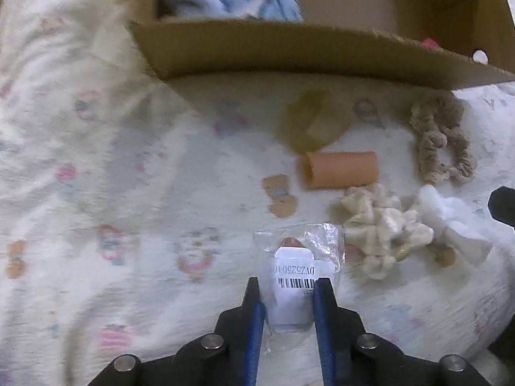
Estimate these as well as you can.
**Question:** Looking at a transparency of this image from its reverse side, is the cream scrunchie near (380, 230) to the left or right?
**Answer:** Left

**Question:** If one sentence says the cream scrunchie near (380, 230) is not left of centre and another says the cream scrunchie near (380, 230) is not right of centre, which sentence is wrong, the first or the second?
**Answer:** The second

**Question:** If the orange tube were pushed sideways toward the image's nearest edge, would it go right or left?
**Answer:** Right

**Question:** If the beige scrunchie near (441, 143) and the orange tube were accidentally swapped, on which side of the orange tube would the beige scrunchie near (441, 143) then be, right or left?
**Answer:** Left

